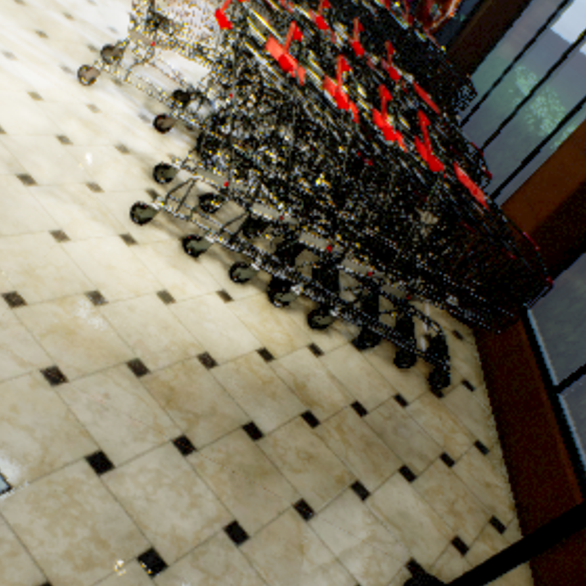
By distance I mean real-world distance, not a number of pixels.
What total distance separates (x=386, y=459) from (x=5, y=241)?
2.24 meters

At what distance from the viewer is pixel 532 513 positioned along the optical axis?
3897mm

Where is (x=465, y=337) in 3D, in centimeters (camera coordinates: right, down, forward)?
(127, 40, 547)

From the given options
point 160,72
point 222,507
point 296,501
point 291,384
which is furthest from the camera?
point 160,72

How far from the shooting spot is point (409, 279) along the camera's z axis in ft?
13.1

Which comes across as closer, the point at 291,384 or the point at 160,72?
the point at 291,384

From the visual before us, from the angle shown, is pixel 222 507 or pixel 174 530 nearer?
pixel 174 530

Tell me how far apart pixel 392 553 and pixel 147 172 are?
278cm

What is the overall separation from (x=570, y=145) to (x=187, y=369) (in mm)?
3653

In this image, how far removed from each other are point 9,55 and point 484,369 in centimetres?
395

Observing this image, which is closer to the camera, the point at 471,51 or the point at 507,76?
the point at 507,76

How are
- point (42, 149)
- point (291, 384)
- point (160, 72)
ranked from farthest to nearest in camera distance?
point (160, 72) > point (42, 149) > point (291, 384)

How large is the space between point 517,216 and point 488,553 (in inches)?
112

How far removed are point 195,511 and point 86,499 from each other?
1.54ft

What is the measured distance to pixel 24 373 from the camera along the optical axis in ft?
8.35

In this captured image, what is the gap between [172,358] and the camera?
3176 millimetres

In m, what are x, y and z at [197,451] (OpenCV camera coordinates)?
(-0.42, 0.69, 2.81)

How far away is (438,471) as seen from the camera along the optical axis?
3.83 m

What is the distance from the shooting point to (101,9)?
614 cm

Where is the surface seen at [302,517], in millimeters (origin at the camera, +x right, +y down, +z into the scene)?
(35, 1008, 2893)

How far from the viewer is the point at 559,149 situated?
222 inches

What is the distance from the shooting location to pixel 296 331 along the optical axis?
4.05 m

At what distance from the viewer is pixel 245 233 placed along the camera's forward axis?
4.54 metres
